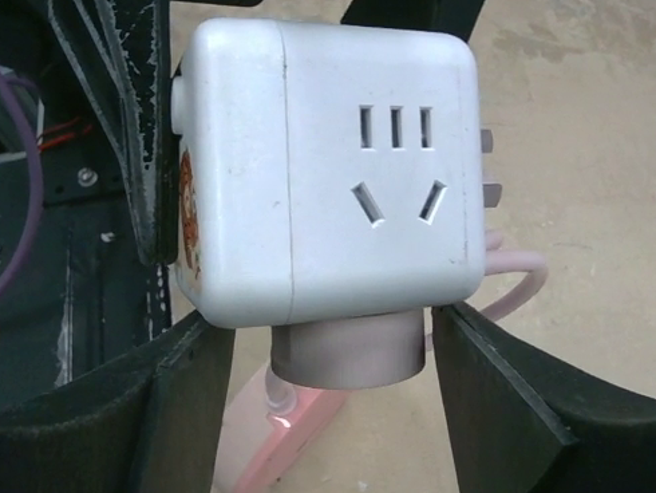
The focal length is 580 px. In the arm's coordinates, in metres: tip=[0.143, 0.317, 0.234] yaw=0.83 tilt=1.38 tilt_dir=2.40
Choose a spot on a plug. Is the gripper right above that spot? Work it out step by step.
Plug: at (328, 110)
Spot straight below the gripper: (333, 288)
Gap right in the picture: about 0.001 m
Gap up in the picture: about 0.011 m
Picture right, in the arm's axes = (cos(yaw), sin(yaw)) = (cos(0.83), sin(0.83)) = (0.675, 0.738)
Picture up, in the arm's axes = (-sin(yaw), cos(yaw)) = (-0.738, 0.675)
Move = gap right * picture right + gap up * picture up = 0.001 * (0.675, 0.738) + 0.011 * (-0.738, 0.675) = (-0.007, 0.008) m
Goal = tip + move = (0.143, 0.317) + (-0.007, 0.008) = (0.136, 0.325) m
Distance to move = sqrt((-0.007)^2 + 0.008^2) = 0.011 m
Lined up (within 0.02 m)? 0.011 < 0.02, so yes
